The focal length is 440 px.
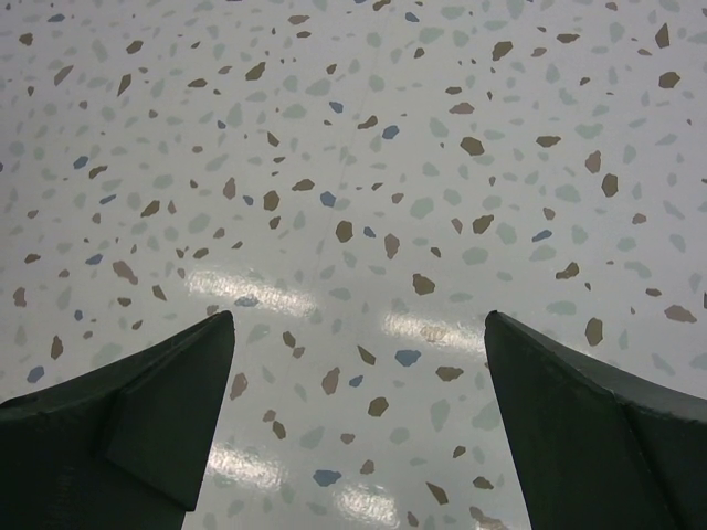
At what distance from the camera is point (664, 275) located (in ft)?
1.042

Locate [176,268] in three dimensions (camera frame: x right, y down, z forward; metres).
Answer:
(-0.157, -0.003, 0.365)

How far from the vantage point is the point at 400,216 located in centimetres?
35.4

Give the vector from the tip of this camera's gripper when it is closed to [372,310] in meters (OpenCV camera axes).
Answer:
(0.009, 0.012, 0.186)

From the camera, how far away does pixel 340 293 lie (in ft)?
1.124

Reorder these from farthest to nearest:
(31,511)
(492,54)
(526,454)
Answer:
(492,54) > (526,454) > (31,511)

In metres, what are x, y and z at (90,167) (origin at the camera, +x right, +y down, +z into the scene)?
(-0.256, -0.099, 0.405)

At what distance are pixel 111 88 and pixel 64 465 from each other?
0.468m

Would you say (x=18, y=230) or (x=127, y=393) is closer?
(x=127, y=393)

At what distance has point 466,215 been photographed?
0.348 m

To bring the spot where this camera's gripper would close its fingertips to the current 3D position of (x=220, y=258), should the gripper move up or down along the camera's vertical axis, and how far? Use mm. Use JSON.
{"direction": "up", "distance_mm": 29}

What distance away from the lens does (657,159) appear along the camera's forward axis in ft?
1.124

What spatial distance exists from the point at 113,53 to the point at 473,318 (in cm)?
44.2

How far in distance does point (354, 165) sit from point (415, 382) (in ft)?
0.613

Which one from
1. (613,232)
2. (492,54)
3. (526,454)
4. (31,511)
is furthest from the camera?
(492,54)

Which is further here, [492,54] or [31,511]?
[492,54]

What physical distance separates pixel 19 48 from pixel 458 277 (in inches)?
20.39

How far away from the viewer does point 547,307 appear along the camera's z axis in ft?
1.053

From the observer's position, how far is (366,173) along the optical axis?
1.211 ft

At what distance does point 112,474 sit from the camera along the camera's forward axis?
0.077 metres

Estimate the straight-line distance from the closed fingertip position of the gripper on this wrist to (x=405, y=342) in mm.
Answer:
183

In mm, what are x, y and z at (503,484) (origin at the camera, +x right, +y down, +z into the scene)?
(95, 144, 292)

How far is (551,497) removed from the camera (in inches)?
3.85

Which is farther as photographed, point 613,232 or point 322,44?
point 322,44

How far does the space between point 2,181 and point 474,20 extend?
473 millimetres

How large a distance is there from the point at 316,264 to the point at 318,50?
0.702 ft

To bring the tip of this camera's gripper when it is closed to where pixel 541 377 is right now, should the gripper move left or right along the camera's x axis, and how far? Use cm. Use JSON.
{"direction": "right", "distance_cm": 4.4}
